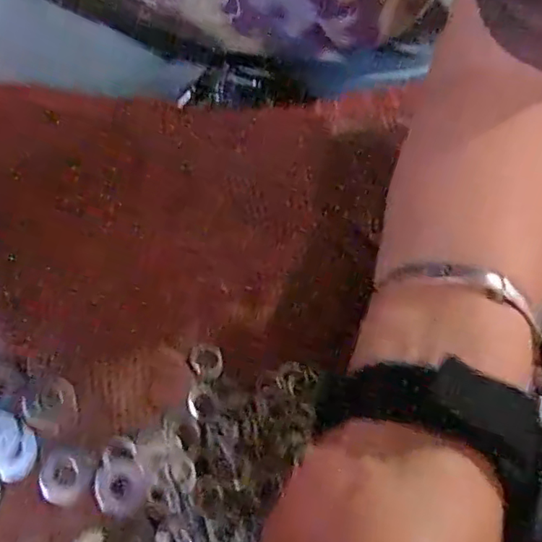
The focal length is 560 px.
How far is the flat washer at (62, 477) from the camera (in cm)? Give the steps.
Edges: (66, 447), (66, 507)
Real size ~ 2.5 cm
Size in pixels = 507 - 447 = 60 px
Depth = focal length * real size / size in pixels = 560 * 2.5 / 60 = 23.3 cm
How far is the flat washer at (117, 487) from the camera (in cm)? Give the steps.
Edges: (120, 457), (120, 517)
Real size ~ 2.5 cm
Size in pixels = 517 - 457 = 60 px
Depth = focal length * real size / size in pixels = 560 * 2.5 / 60 = 23.3 cm
